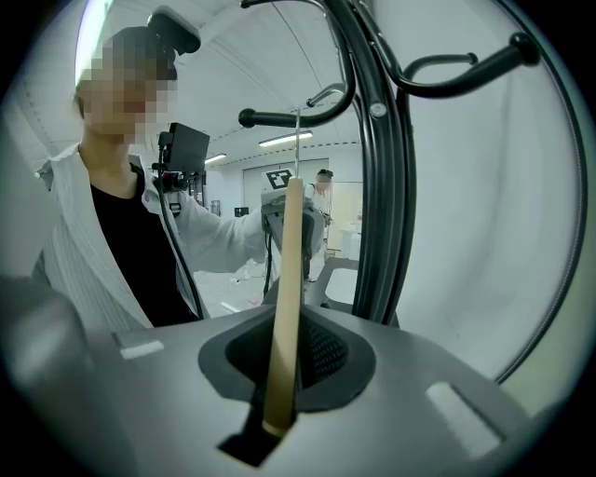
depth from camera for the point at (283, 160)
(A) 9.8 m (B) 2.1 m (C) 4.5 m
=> C
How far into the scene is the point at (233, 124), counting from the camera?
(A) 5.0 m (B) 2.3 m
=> B
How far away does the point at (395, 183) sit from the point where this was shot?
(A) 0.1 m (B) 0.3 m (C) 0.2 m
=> A
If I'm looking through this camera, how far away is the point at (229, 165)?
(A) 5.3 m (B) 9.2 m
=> A
